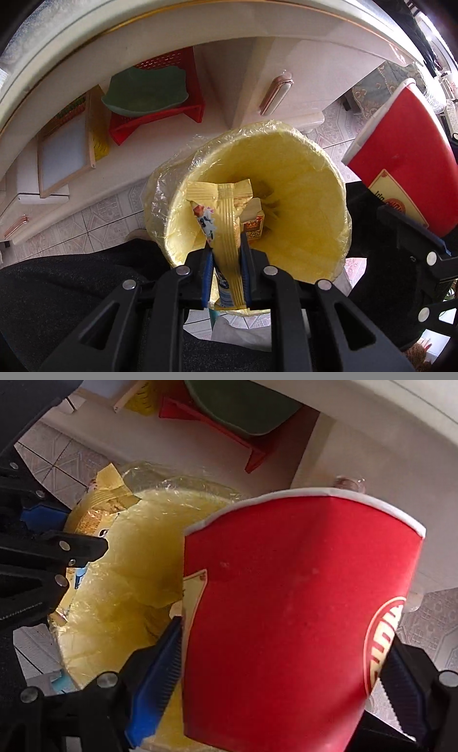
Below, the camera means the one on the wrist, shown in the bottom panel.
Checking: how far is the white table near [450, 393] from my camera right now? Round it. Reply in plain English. From the lens, the white table near [450, 393] is about 10 centimetres away.
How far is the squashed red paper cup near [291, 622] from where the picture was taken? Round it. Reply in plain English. Looking through the camera, the squashed red paper cup near [291, 622] is about 8 centimetres away.
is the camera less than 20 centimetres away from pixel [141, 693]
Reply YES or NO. YES
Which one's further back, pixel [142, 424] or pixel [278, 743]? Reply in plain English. Of pixel [142, 424] and pixel [278, 743], the more remote from the camera is pixel [142, 424].
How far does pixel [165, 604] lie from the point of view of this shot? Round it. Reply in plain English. The z-distance from the camera to pixel [165, 604] is 45 centimetres.
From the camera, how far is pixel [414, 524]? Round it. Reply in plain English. The distance between the lens and pixel [414, 524] is 9 centimetres.
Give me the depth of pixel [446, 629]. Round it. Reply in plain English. The camera sees pixel [446, 629] at a depth of 52 centimetres.
